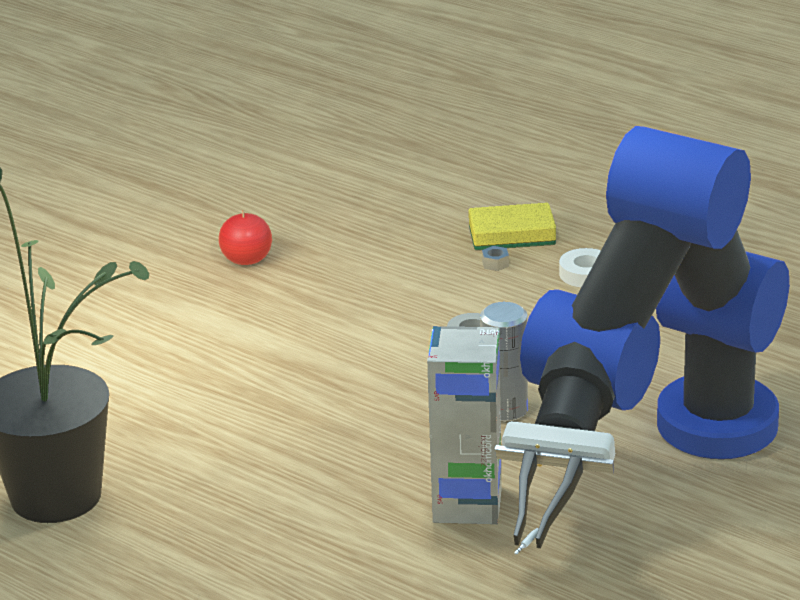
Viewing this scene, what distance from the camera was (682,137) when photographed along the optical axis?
2367mm

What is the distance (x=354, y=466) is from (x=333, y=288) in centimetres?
39.9

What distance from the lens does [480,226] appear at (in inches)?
119.08

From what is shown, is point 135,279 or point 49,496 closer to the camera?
point 49,496

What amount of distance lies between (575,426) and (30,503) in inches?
23.81

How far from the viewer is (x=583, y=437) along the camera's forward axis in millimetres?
2353

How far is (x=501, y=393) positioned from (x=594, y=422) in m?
0.283

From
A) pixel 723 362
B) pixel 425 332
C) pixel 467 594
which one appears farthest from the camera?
pixel 425 332

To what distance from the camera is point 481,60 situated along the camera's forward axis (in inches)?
138.96

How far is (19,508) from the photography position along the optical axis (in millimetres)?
2541

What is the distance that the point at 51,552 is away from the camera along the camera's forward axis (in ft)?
8.176

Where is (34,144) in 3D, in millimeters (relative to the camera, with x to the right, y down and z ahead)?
(-522, -222, 3336)

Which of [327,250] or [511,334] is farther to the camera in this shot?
[327,250]

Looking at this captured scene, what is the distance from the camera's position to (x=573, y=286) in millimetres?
2938

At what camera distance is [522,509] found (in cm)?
230.4

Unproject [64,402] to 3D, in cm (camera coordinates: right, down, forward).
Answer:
(-36.0, 11.0, 250.9)

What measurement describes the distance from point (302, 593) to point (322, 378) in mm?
414
